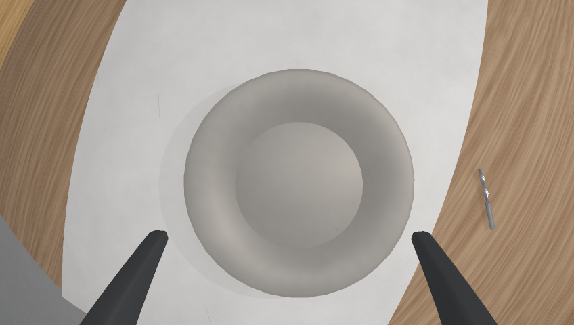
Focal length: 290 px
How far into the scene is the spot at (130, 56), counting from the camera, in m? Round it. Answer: Roughly 0.22 m.
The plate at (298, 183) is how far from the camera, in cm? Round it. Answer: That's 22 cm.
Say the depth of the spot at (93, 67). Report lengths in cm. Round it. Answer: 23 cm or so.
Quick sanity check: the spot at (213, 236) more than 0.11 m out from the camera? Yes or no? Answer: yes
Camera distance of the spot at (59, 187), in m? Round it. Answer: It's roughly 0.24 m from the lens.
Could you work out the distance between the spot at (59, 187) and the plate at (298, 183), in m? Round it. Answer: Estimated: 0.25 m.
